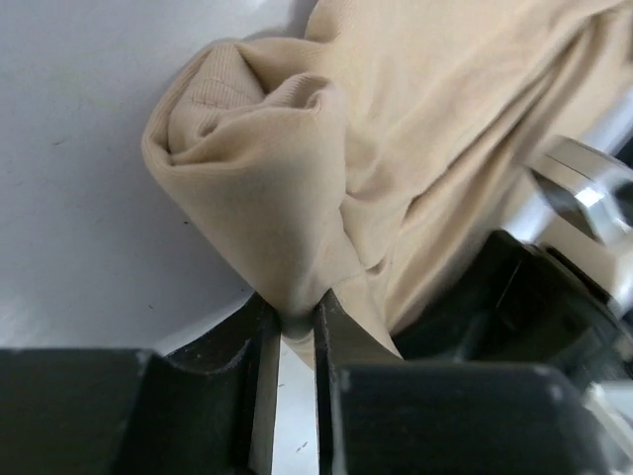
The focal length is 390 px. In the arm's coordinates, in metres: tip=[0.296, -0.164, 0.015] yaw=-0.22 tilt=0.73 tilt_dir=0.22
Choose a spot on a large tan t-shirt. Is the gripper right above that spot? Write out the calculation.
Large tan t-shirt: pixel (343, 157)
Going straight down, the gripper lands at: (290, 278)
Error right in the image ≈ 0.004 m
Error up in the image ≈ 0.057 m
Image right, in the arm's axes = (cos(yaw), sin(yaw)) = (cos(-0.22), sin(-0.22)) = (0.976, -0.218)
Image up, in the arm's axes = (-sin(yaw), cos(yaw)) = (0.218, 0.976)
Move = error right × image right + error up × image up = 0.004 × (0.976, -0.218) + 0.057 × (0.218, 0.976) = (0.016, 0.055) m
Target = tip + move = (0.296, -0.164) + (0.016, 0.055) = (0.312, -0.109) m
Distance to move = √(0.016² + 0.055²) = 0.057 m
Lined up (within 0.02 m)? 0.057 ≥ 0.02, so no
